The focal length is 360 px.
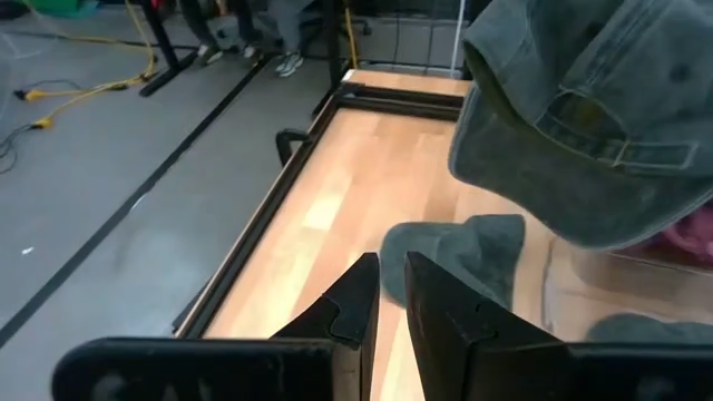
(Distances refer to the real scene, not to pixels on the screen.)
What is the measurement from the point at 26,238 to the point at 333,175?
6.173 ft

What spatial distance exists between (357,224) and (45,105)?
9.986 feet

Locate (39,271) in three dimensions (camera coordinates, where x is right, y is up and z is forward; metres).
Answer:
(-1.419, -0.299, 1.581)

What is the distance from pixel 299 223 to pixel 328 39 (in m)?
1.919

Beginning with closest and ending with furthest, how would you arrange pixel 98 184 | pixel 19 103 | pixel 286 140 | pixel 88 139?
pixel 286 140 → pixel 98 184 → pixel 88 139 → pixel 19 103

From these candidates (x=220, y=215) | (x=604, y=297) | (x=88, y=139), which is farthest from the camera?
(x=88, y=139)

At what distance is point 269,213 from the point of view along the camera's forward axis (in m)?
0.598

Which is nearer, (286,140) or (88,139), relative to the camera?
(286,140)

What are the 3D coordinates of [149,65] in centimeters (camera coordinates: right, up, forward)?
(-163.5, 108.1, 278.3)

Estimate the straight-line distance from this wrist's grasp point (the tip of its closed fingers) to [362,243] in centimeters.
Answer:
45.0

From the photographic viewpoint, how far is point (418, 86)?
84.7 centimetres

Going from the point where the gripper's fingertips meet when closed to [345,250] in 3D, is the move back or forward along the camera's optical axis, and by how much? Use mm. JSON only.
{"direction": "forward", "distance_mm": 441}

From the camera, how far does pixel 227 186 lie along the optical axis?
1887 millimetres

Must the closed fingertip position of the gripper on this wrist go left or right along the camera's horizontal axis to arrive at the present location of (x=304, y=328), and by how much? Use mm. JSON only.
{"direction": "left", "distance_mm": 19}

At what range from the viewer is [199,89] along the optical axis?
258.1cm

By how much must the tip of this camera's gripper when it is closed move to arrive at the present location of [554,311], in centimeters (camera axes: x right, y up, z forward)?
(24.5, -12.2, 36.0)

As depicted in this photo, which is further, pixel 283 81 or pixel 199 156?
pixel 283 81

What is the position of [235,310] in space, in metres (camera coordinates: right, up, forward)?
(-0.169, -0.145, 0.489)

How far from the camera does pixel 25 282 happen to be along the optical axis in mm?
1543

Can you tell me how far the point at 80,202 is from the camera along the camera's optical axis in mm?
1863

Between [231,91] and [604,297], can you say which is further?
[231,91]

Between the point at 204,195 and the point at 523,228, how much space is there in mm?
1701

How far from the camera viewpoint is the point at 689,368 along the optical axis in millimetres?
35

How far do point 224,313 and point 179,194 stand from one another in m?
1.586

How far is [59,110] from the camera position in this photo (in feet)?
8.089

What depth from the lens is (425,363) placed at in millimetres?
84

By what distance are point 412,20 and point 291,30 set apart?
1.130 metres
